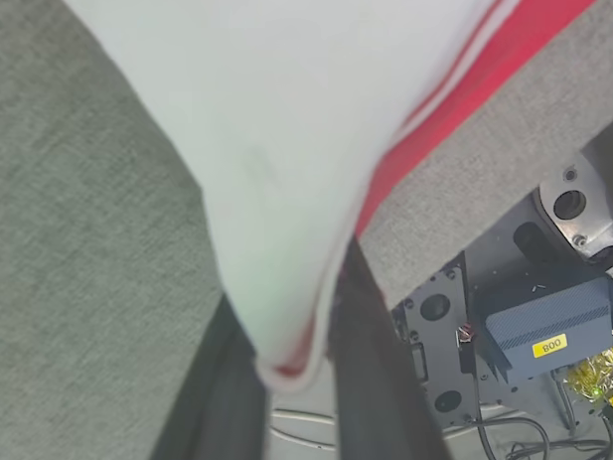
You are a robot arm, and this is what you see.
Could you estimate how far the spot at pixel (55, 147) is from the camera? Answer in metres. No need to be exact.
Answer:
0.10 metres or so.
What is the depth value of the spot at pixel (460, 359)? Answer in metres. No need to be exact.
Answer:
It's 0.38 metres away.
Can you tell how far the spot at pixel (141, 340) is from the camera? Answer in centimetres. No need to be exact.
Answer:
The spot at pixel (141, 340) sits about 13 centimetres away.
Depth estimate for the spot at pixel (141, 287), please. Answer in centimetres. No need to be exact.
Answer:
Depth: 13 centimetres.
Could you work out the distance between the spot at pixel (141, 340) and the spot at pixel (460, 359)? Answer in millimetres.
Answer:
~307 millimetres
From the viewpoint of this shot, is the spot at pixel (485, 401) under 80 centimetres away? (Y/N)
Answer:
Y
